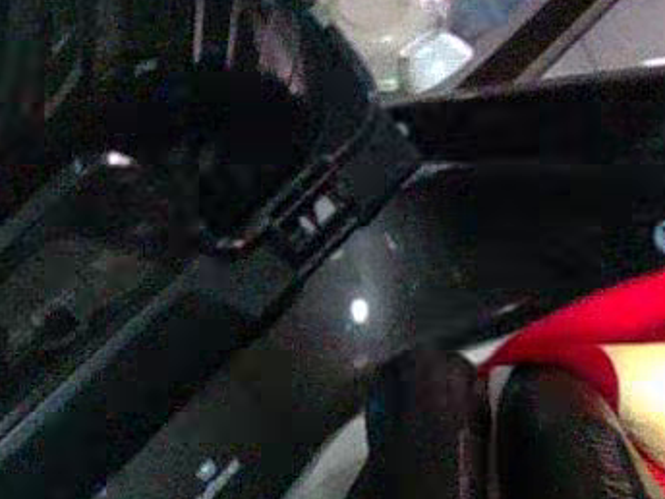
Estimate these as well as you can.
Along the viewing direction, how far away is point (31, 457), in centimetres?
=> Approximately 34.7 cm.
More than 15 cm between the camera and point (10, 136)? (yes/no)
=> Yes
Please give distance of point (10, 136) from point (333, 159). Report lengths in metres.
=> roughly 0.147 m
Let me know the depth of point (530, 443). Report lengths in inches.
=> It's about 3.0 in away.
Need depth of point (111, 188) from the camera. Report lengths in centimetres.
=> Depth: 35.7 cm.
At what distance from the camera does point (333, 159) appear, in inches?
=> It's roughly 16.0 in from the lens.
